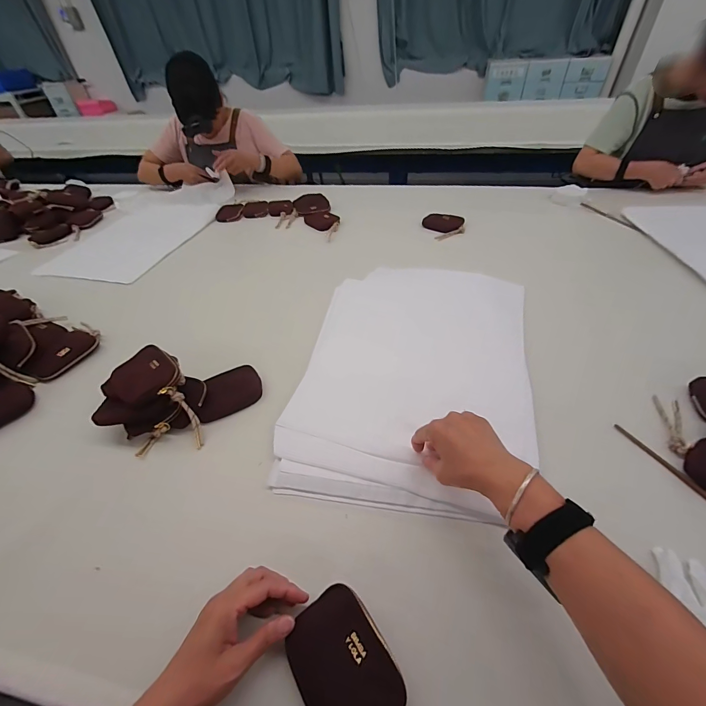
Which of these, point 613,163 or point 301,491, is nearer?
point 301,491

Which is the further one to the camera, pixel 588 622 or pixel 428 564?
pixel 428 564

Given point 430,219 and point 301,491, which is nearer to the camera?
point 301,491

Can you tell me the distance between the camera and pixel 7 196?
1298 millimetres

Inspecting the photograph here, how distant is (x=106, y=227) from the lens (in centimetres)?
114.2

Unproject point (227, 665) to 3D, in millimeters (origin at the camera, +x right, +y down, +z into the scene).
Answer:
(-112, 279, 297)

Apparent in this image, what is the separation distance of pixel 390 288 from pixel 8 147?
7.565 feet

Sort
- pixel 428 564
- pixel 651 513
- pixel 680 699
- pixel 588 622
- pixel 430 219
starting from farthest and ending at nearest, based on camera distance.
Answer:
pixel 430 219, pixel 651 513, pixel 428 564, pixel 588 622, pixel 680 699

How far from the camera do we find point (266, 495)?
1.496 feet

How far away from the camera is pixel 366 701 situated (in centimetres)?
29.1

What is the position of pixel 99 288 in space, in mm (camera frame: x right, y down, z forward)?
(-659, -168, 865)

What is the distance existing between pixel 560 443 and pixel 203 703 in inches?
23.27

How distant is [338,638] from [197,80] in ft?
5.066

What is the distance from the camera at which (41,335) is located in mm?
662

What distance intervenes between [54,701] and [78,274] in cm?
91.9

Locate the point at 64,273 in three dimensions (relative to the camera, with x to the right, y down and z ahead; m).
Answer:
(-0.778, -0.213, 0.896)

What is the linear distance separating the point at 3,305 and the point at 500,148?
8.958ft

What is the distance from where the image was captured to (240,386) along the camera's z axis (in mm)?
577

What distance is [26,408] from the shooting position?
1.947 ft

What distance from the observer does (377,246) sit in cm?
96.0

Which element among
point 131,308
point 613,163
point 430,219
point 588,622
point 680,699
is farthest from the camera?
point 613,163

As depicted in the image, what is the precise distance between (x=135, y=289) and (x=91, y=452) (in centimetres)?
50.0

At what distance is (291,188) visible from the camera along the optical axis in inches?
51.65
